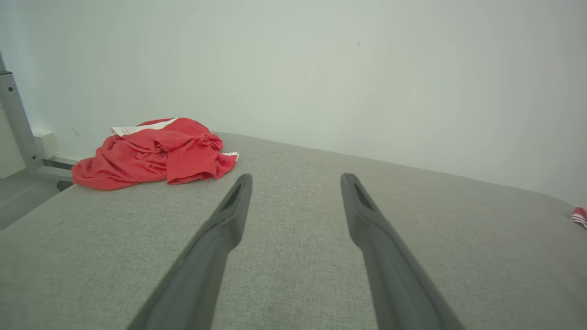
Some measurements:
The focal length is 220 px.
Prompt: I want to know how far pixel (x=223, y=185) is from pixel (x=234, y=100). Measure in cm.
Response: Somewhere around 42.7 centimetres.

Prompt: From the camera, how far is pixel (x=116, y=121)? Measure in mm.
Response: Pixel (x=116, y=121) sits about 706 millimetres away.

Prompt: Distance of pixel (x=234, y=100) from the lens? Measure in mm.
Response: It's about 664 millimetres away.

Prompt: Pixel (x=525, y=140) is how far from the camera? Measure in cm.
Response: 66.7 centimetres, roughly.

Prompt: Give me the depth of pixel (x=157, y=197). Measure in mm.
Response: Depth: 281 millimetres.

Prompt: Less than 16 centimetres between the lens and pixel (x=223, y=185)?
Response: No

